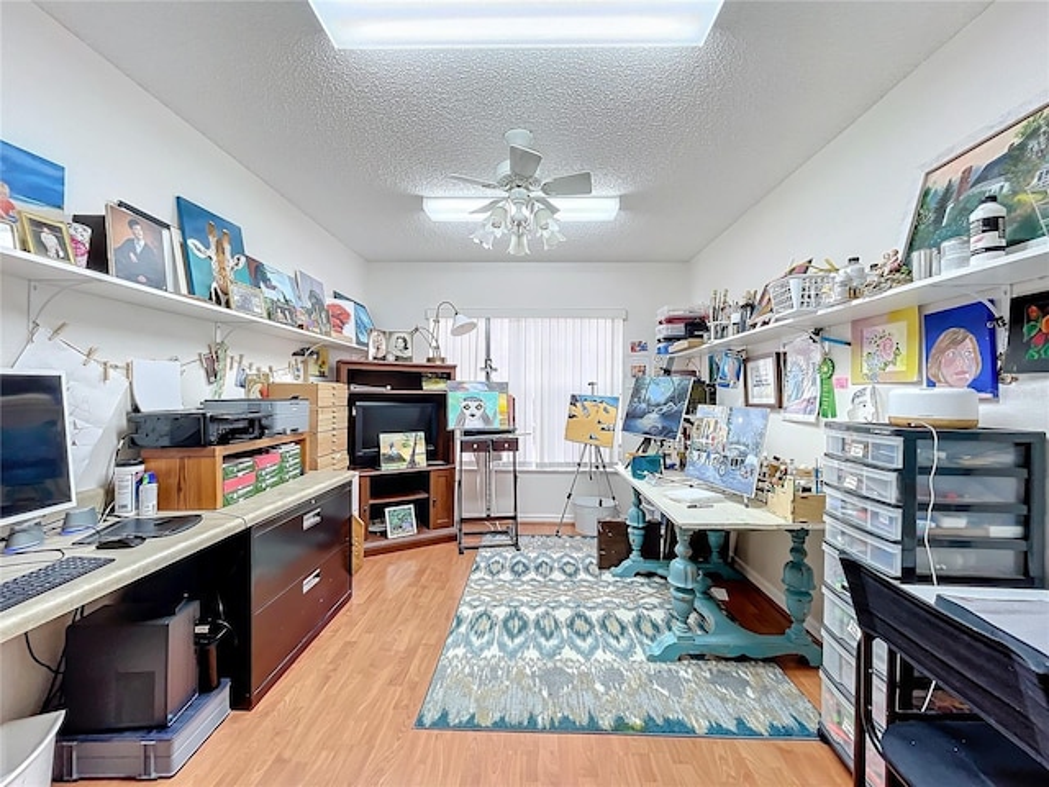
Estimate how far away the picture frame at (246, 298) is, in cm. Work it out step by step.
Endpoints: (229, 295), (265, 305)
Real size ≈ 20.4 cm
Size in the image = √((265 - 229)² + (305 - 295)²) = 37 px
Focal length ≈ 460 px
Distance = focal length · real size / size in the image = 460 · 20.4 / 37 = 253.6 cm
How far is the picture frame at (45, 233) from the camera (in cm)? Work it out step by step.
Endpoints: (18, 212), (73, 262)
Real size ≈ 24.3 cm
Size in the image = √((73 - 18)² + (262 - 212)²) = 74 px
Distance = focal length · real size / size in the image = 460 · 24.3 / 74 = 151.1 cm
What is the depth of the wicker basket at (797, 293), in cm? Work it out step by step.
Endpoints: (769, 292), (834, 275)
Real size ≈ 31.8 cm
Size in the image = √((834 - 769)² + (292 - 275)²) = 67 px
Distance = focal length · real size / size in the image = 460 · 31.8 / 67 = 218.3 cm
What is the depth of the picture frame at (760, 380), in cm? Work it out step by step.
Endpoints: (772, 352), (772, 409)
Real size ≈ 37.6 cm
Size in the image = 409 - 352 = 57 px
Distance = focal length · real size / size in the image = 460 · 37.6 / 57 = 303.4 cm
